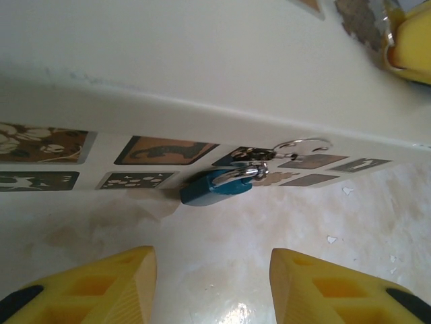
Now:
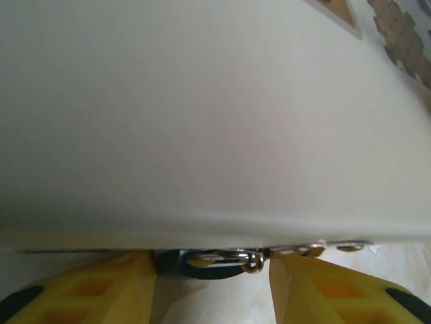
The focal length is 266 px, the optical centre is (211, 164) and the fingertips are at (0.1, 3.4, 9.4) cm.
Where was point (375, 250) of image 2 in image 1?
[348, 192]
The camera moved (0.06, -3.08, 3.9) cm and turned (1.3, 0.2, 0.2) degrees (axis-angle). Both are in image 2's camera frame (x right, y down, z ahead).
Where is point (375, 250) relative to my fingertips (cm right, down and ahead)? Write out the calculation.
Same point in image 1: (348, 192)
Lens distortion: small
With the camera's turn undone = (348, 192) rotated by (-1.3, -0.2, -0.2) degrees = (347, 198)
Shift in y = 198 - 250 = -52 px
Pixels from centre = 198 - 164 = 34 px
Depth = (focal length * move down - pixels from centre * move ahead) / shift = (266 * (-3.08) - 34 * 3.9) / (-52) = (-819.28 - 132.6) / (-52) = -951.88 / (-52) = 18.3 cm
Right of the camera ≈ 11.5 cm
Down from the camera ≈ 6.0 cm
Offset = (right, down, depth) - fingertips = (11.5, 6.0, 18.3) - (0.1, 3.4, 9.4) = (11.4, 2.6, 8.9) cm
Between the fingers? no
